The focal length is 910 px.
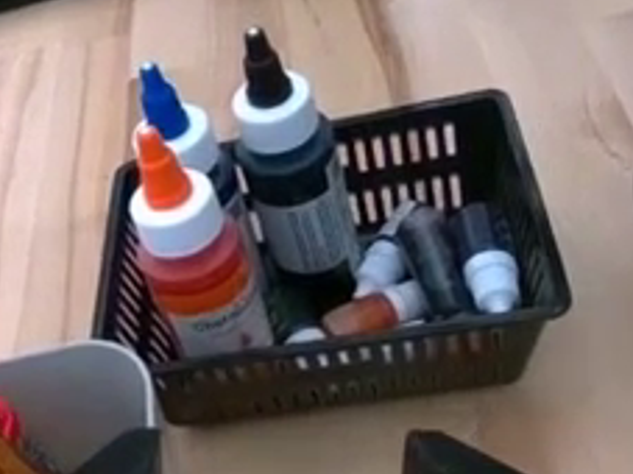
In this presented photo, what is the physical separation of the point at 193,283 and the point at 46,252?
0.550ft

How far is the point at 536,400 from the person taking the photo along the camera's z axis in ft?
1.05

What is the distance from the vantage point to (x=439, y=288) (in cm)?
31.6

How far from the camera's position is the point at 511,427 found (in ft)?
1.03

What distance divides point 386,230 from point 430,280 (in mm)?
42

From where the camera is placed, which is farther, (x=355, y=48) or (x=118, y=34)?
(x=118, y=34)

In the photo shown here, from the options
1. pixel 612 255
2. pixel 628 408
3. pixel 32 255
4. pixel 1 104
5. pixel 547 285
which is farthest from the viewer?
pixel 1 104

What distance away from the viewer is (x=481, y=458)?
97 millimetres

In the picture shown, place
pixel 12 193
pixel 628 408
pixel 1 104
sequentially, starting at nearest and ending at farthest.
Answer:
pixel 628 408 → pixel 12 193 → pixel 1 104

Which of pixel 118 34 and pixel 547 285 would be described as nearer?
pixel 547 285

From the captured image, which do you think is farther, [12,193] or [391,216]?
[12,193]

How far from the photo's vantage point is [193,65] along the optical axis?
50.7cm

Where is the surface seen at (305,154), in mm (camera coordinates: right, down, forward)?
(-5, -26, 301)

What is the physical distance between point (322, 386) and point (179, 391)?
0.05 m

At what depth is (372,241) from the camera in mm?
353

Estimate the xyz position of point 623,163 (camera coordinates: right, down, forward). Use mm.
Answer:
(124, -29, 393)

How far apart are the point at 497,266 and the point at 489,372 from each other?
0.120 ft

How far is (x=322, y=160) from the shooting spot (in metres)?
0.30

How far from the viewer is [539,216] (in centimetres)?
29.8

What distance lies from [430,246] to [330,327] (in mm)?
47

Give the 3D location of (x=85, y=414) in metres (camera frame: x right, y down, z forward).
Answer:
(-0.073, 0.056, 0.275)

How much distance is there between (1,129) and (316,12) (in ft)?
0.62

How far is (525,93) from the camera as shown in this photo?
0.44 m
